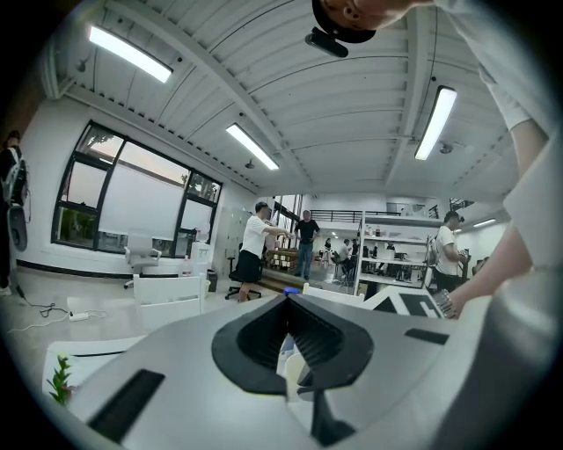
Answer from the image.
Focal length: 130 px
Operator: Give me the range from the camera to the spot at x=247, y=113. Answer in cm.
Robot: 142.2
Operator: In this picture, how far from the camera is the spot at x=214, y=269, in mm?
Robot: 3090
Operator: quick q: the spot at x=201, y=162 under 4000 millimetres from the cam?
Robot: yes
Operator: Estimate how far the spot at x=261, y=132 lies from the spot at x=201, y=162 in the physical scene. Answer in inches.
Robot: 70.7
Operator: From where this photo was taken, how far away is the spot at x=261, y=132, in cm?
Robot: 198.5
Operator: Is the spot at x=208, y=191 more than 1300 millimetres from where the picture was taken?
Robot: yes
